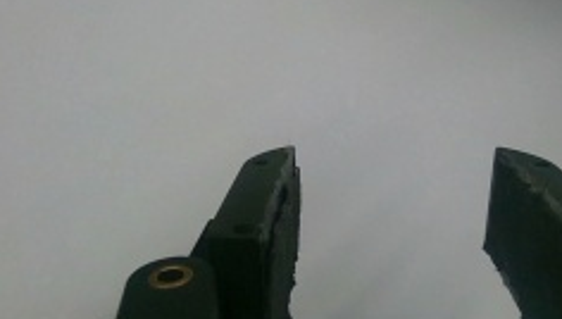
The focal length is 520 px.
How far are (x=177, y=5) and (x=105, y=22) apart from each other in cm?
3.6

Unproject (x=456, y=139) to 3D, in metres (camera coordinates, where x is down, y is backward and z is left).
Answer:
(-0.009, -0.228, -0.080)

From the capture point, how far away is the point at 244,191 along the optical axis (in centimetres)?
9.0

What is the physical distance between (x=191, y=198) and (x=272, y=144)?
0.137 ft

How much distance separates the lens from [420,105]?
240 millimetres

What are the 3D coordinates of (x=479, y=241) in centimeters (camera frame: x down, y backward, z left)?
(3.3, -19.6, -7.9)

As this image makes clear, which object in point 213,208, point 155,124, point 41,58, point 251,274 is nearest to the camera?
point 251,274

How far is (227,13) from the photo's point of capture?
0.28m

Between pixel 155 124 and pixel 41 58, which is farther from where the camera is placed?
pixel 41 58

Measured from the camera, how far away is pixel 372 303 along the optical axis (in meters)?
0.18

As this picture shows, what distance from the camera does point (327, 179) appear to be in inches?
8.40

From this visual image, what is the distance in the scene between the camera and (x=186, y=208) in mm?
204

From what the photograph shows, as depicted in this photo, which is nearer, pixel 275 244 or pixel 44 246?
pixel 275 244

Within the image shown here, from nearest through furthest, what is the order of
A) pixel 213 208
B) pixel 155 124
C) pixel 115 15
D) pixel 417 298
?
pixel 417 298 → pixel 213 208 → pixel 155 124 → pixel 115 15

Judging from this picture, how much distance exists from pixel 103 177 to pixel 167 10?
107 millimetres

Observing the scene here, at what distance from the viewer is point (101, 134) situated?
226 mm

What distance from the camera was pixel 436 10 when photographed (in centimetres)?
28.6

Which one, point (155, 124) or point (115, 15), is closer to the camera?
point (155, 124)

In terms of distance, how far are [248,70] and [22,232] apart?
11.7 cm

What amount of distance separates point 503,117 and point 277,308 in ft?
0.63

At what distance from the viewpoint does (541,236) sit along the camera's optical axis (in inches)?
3.03

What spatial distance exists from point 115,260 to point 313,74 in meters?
0.12

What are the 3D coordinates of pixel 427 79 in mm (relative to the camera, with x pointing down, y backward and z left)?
(-40, -251, -74)
